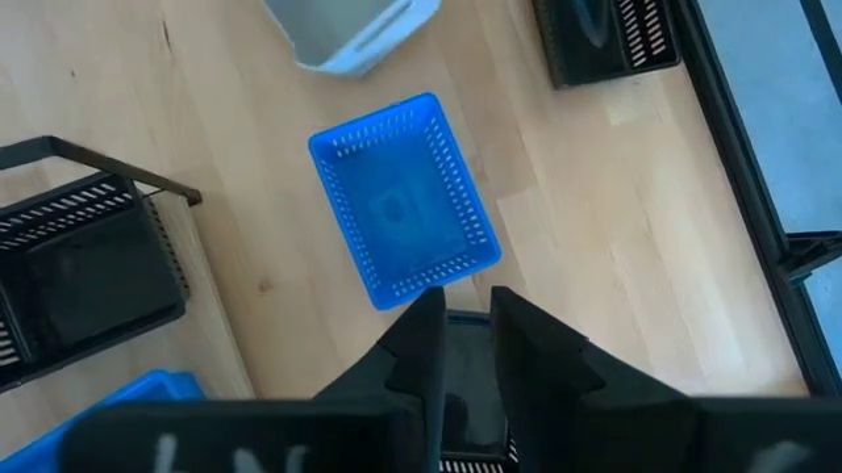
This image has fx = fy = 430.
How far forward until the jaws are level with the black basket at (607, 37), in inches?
~15.2 in.

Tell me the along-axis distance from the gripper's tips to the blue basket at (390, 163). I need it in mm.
~302 mm.

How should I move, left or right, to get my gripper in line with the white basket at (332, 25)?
Left.

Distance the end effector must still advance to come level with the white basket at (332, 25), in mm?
~346 mm.

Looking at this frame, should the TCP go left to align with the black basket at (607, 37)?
No.

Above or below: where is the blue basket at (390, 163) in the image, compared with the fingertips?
Above.

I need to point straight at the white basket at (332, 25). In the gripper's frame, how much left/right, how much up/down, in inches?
3.8 in left; 4.0 in up.

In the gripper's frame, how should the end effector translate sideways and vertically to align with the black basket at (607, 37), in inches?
7.1 in right; 3.7 in up.

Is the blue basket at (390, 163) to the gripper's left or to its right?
Left.

